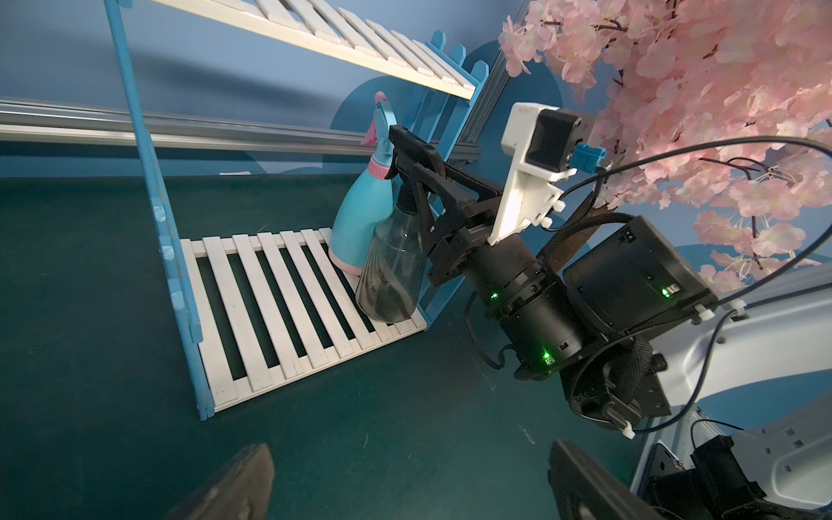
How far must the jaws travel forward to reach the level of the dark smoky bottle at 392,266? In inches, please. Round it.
about 10 inches

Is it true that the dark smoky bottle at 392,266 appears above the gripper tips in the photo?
yes

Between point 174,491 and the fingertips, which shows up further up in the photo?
the fingertips

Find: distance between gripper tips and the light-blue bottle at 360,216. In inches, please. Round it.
about 12 inches

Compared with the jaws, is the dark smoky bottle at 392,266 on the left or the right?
left

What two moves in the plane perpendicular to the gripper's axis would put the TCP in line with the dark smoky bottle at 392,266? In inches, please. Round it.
left 1 inch, down 2 inches

